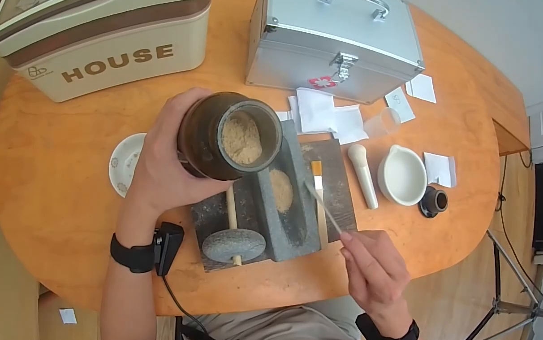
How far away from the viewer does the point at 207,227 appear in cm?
34.0

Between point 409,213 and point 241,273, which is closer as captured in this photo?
point 241,273

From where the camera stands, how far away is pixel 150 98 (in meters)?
0.389

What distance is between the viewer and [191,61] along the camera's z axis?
0.387 metres

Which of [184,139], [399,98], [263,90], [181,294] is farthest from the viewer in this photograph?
[399,98]

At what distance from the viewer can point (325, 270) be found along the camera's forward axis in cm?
42.1

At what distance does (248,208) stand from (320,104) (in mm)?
203

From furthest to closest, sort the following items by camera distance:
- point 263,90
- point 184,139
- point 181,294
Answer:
point 263,90 → point 181,294 → point 184,139

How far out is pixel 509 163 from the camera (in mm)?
1592

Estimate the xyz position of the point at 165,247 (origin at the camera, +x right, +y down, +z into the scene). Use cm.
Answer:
(-13.3, 9.5, 31.7)

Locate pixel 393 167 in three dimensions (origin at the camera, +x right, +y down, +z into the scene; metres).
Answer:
(0.200, -0.006, 0.423)

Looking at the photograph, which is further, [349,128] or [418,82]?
[418,82]

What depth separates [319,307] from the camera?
50.4 centimetres

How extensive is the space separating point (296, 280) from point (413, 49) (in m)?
0.393

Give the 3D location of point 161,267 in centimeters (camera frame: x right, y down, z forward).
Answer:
(-14.5, 12.6, 32.6)

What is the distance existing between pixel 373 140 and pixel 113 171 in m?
0.431

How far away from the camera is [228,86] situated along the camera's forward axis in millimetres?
423

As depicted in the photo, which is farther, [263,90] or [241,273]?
[263,90]

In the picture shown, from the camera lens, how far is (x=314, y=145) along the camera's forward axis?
398mm

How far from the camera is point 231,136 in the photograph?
23.6 centimetres

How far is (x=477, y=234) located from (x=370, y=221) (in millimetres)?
329

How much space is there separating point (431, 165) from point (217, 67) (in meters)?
0.438

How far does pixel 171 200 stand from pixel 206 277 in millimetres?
153
